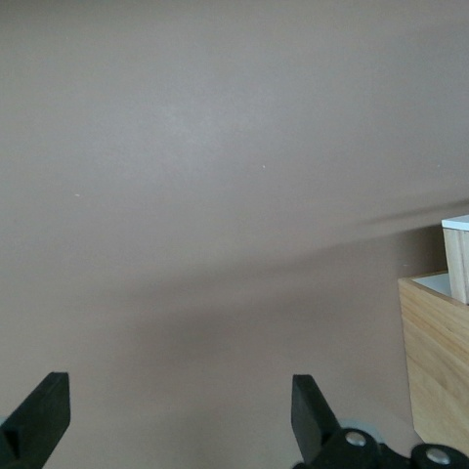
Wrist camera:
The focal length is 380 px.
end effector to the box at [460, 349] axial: 29.3 cm.
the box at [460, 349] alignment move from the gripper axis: 32.5 cm to the right and 10.1 cm down.
